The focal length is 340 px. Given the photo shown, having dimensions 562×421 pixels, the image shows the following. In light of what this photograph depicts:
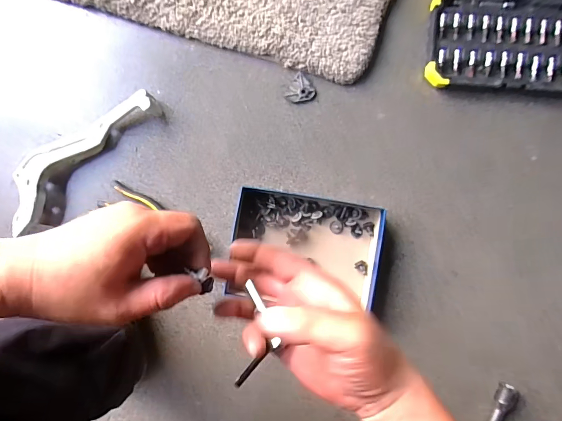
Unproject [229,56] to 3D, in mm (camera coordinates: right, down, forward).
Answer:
(-89, -260, 575)

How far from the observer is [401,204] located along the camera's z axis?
579mm

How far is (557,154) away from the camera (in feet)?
1.97

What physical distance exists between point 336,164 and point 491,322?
1.145 feet

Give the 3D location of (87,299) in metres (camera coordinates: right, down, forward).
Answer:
(-0.125, 0.058, 0.212)

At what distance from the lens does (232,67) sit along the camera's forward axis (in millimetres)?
574

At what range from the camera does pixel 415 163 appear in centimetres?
58.1

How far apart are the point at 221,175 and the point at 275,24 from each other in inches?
10.30

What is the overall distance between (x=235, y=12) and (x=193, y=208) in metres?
0.33

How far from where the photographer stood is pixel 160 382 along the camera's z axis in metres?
0.55

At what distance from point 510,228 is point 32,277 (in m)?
0.66

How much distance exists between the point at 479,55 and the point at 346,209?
328 millimetres

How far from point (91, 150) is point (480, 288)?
671 millimetres

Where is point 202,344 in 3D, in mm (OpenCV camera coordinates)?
(-131, 222, 560)

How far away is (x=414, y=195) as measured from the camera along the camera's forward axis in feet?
1.90

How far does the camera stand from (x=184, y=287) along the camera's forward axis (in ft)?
0.81

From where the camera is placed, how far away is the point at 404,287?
572 millimetres

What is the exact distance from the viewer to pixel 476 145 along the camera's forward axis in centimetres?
58.9
